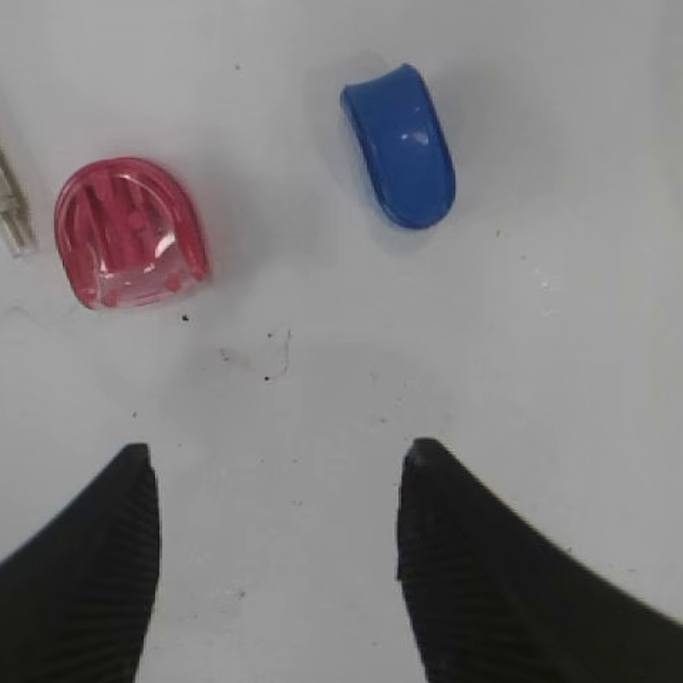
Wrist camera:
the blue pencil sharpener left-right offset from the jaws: right: 3.0 cm
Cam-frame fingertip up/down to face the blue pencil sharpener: up
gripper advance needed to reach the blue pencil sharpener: 6.4 cm
